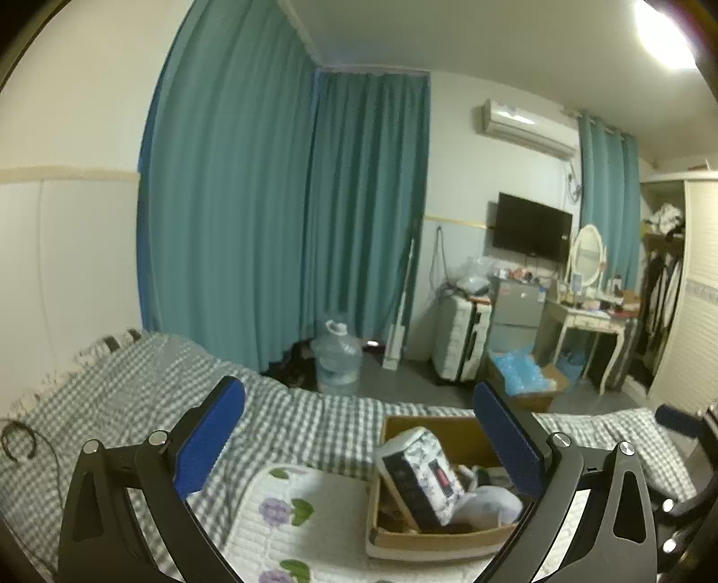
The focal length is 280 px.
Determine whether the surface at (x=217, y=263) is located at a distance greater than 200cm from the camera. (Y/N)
N
